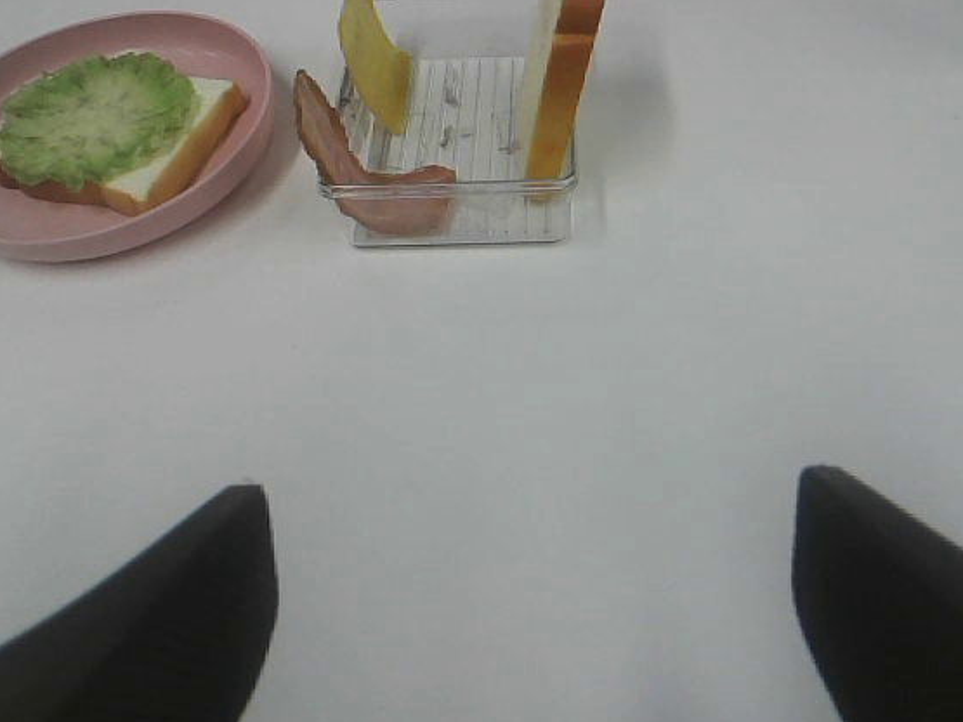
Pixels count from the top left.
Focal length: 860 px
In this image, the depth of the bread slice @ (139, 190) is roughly 0.48 metres.
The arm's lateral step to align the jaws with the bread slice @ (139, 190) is 0.20 metres to the left.
